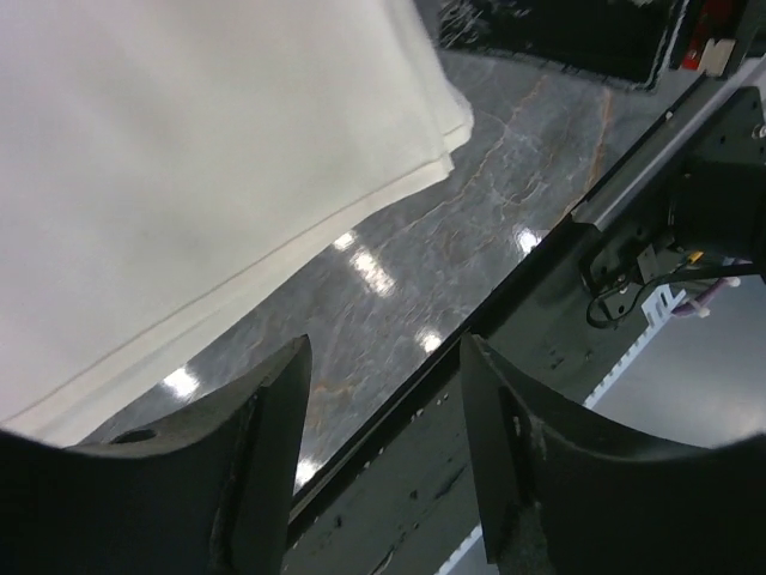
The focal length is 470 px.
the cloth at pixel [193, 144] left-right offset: 80 millimeters to the left
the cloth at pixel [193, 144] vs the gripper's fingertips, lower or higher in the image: higher
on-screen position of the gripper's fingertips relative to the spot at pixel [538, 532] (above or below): above
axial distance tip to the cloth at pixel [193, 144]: 89 millimeters
